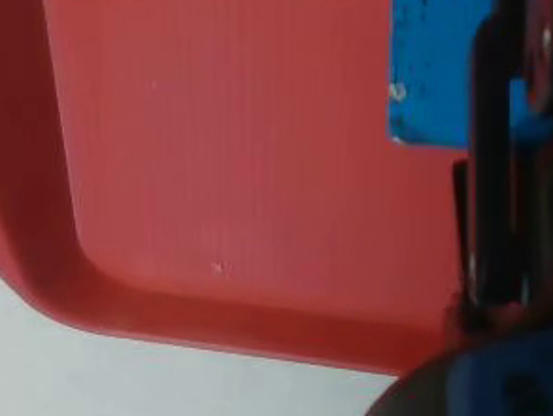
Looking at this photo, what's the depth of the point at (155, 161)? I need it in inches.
13.5 inches.

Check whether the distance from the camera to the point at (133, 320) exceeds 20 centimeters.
Yep.

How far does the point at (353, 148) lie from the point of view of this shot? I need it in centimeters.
32.5 centimeters.

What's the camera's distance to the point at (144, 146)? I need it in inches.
13.3 inches.

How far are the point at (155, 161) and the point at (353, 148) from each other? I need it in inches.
2.4 inches.

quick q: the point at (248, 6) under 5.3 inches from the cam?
Nope.

